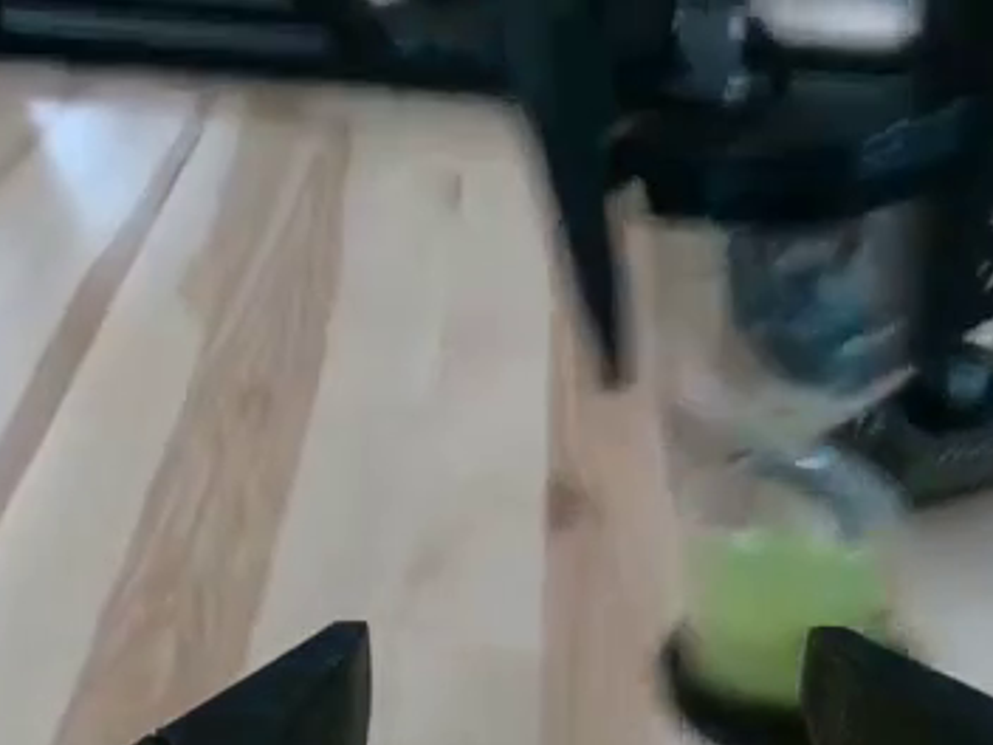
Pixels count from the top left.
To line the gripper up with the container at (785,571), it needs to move 3 centimetres to the right.
